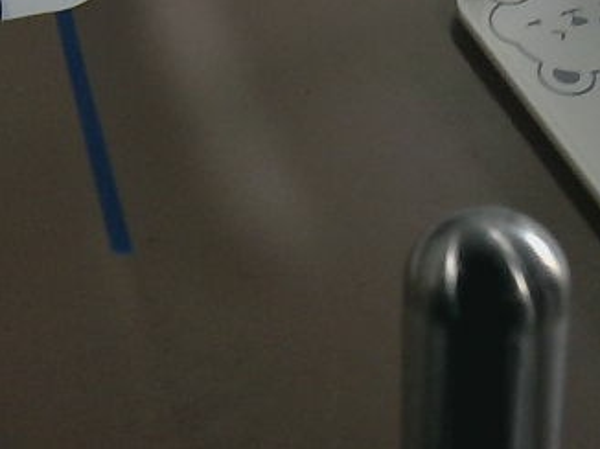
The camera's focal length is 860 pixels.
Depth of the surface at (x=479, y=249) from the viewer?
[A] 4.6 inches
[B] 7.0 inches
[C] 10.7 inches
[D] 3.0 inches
[A]
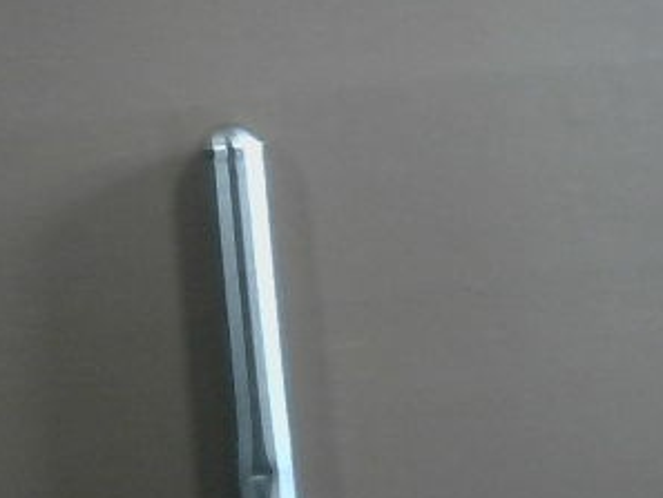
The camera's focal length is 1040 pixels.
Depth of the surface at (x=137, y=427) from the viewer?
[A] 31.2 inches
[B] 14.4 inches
[B]
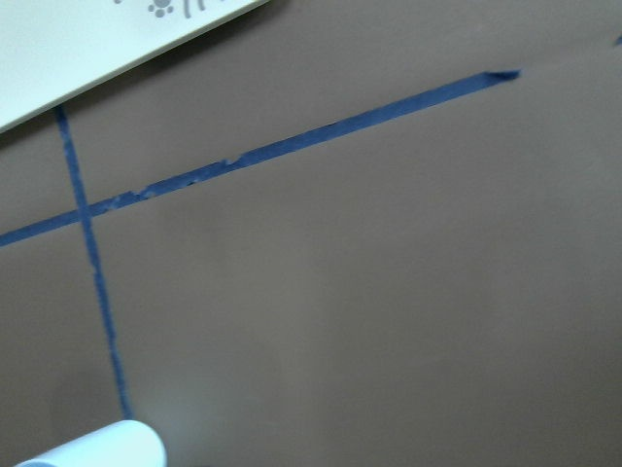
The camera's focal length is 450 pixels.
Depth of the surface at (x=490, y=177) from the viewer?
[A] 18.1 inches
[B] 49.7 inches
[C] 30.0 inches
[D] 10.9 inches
[D]
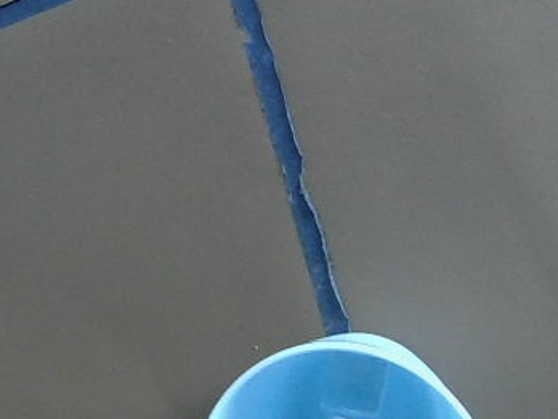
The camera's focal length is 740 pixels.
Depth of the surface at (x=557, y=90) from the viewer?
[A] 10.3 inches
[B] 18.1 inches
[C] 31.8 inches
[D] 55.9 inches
[A]
